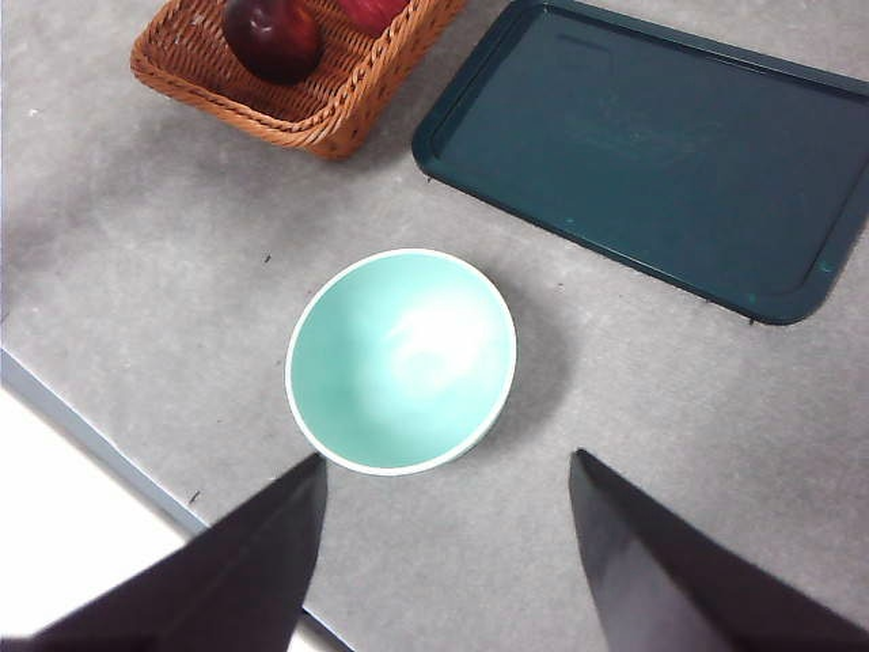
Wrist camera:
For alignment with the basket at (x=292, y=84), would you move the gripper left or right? Left
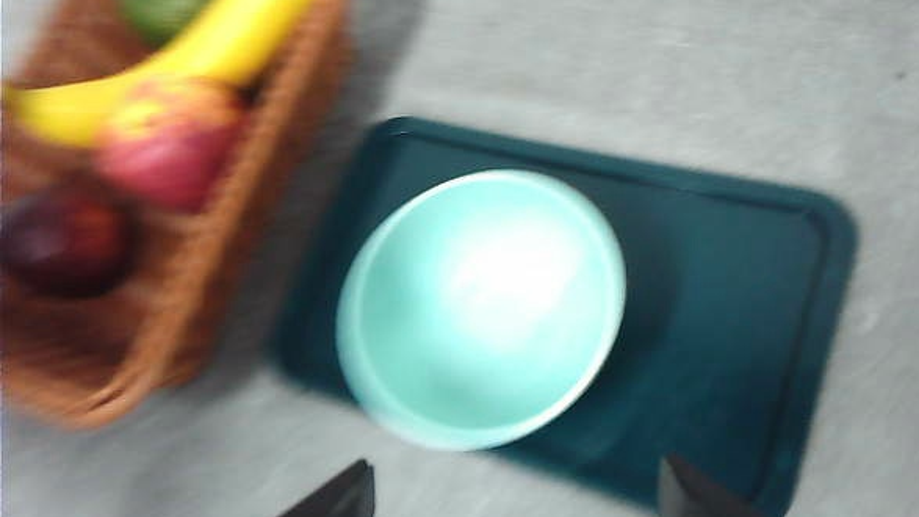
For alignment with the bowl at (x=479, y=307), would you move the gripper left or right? Left
